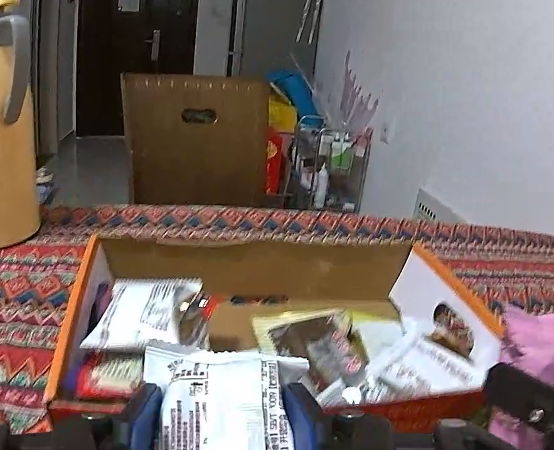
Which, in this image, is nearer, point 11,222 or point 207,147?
point 11,222

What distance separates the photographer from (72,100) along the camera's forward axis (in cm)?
432.1

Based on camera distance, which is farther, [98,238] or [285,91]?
[285,91]

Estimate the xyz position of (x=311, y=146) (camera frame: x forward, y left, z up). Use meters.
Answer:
(2.176, -0.164, 0.366)

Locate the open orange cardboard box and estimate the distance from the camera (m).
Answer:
[81, 313], 0.303 m

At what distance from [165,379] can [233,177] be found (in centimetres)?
111.7

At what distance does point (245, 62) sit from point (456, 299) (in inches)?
110.36

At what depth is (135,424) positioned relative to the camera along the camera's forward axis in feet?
0.338

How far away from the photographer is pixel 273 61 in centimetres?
298.6

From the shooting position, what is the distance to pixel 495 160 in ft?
4.150

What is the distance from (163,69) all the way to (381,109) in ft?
10.335

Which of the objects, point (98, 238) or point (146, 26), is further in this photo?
point (146, 26)

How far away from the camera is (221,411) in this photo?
0.130 metres

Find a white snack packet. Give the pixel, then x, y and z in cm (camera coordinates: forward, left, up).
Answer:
(224, 425), at (12.7, 1.4, -5.8)

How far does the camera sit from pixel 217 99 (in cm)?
120.3

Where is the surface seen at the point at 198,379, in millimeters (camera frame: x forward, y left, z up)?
(139, 24, -48)

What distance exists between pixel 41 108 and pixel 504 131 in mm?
3430

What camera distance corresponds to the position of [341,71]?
2553 mm

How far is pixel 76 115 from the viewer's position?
4445 millimetres
